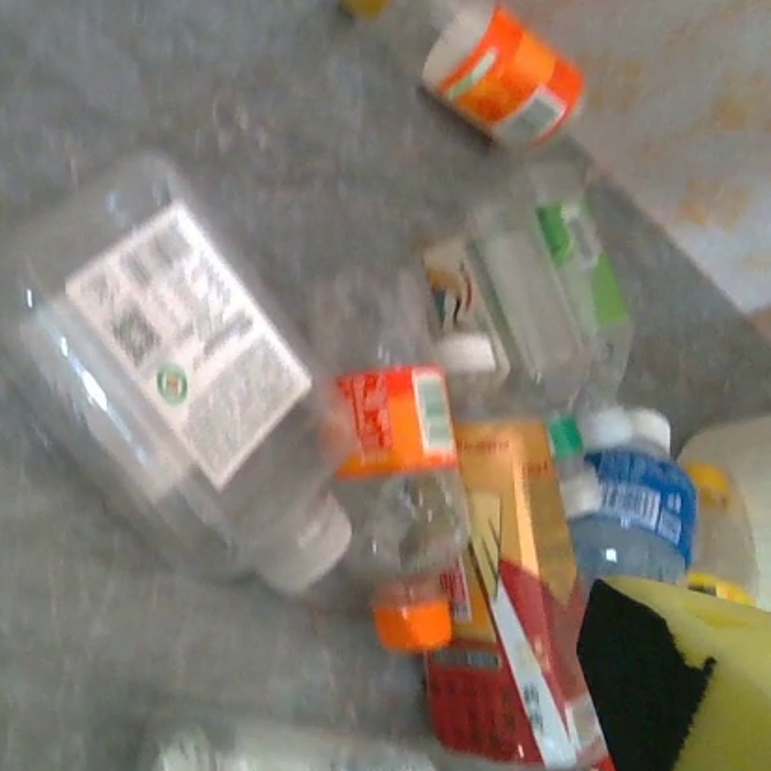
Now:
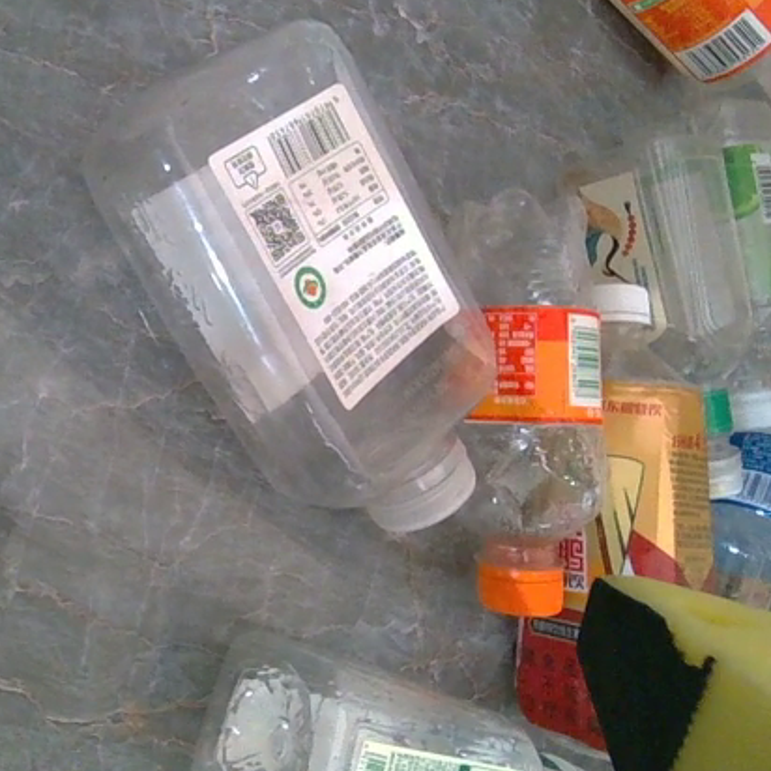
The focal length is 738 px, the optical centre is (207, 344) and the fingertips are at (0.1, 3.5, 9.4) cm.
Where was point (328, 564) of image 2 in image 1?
[235, 629]
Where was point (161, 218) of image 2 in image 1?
[33, 340]
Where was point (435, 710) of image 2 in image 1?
[335, 749]
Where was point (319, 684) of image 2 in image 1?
[222, 742]
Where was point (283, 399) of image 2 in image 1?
[158, 485]
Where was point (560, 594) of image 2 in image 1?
[447, 624]
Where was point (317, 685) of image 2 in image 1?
[221, 744]
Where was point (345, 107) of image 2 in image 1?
[184, 225]
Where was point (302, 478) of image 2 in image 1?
[190, 553]
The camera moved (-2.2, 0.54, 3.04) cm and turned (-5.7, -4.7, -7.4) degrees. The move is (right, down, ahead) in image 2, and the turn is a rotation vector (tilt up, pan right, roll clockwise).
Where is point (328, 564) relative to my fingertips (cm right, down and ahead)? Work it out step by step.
Same point in image 1: (235, 629)
Lens distortion: small
Without the rotation = (235, 629) rotated by (5.7, 4.7, 7.4) degrees = (263, 554)
Parallax in x = 263 - 328 = -65 px
Pixels from centre = 263 - 207 = 56 px
Depth = (focal length × move right - pixels from centre × move ahead) / parallax = (738 × (-2.2) - 56 × 3.04) / (-65) = (-1623.6 - 170.24) / (-65) = -1793.84 / (-65) = 27.6 cm
Right of the camera = (x - centre x) × depth / focal length = (328 - 207) × 27.6 / 738 = 4.5 cm
Down from the camera = (y - centre y) × depth / focal length = (564 - 344) × 27.6 / 738 = 8.2 cm
From the fingertips = (right, down, depth) - fingertips = (4.5, 8.2, 27.6) - (0.1, 3.5, 9.4) = (4.4, 4.7, 18.2) cm
Between the fingers? no
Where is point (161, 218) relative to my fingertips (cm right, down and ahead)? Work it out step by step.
Same point in image 1: (33, 340)
Lens distortion: small
Without the rotation = (33, 340) rotated by (5.7, 4.7, 7.4) degrees = (101, 249)
Parallax in x = 101 - 161 = -60 px
Pixels from centre = 101 - 207 = -106 px
Depth = (focal length × move right - pixels from centre × move ahead) / parallax = (738 × (-2.2) - (-106) × 3.04) / (-60) = (-1623.6 - (-322.24)) / (-60) = -1301.36 / (-60) = 21.7 cm
Right of the camera = (x - centre x) × depth / focal length = (161 - 207) × 21.7 / 738 = -1.4 cm
Down from the camera = (y - centre y) × depth / focal length = (218 - 344) × 21.7 / 738 = -3.7 cm
From the fingertips = (right, down, depth) - fingertips = (-1.4, -3.7, 21.7) - (0.1, 3.5, 9.4) = (-1.5, -7.2, 12.3) cm
Between the fingers? no
